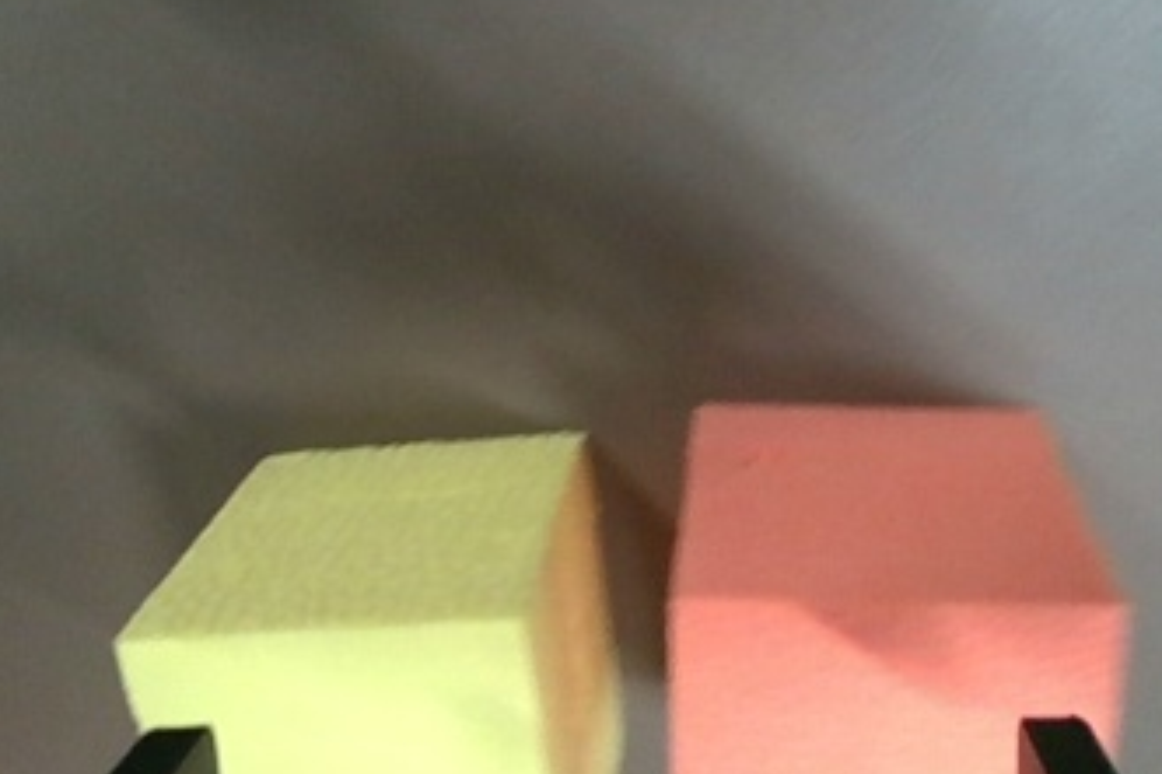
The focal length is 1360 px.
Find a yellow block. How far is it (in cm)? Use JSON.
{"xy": [379, 632], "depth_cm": 18.4}
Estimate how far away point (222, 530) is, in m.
0.211
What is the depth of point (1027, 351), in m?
0.228
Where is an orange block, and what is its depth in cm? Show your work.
Position in the image: (894, 586)
Edge pixels: (668, 681), (1120, 690)
Size in pixels = sqrt((1120 - 668)^2 + (690 - 681)^2) = 452 px
Real size: about 6.0 cm
Depth = focal length * real size / size in pixels = 1360 * 6.0 / 452 = 18.1 cm
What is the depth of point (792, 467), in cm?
21.0
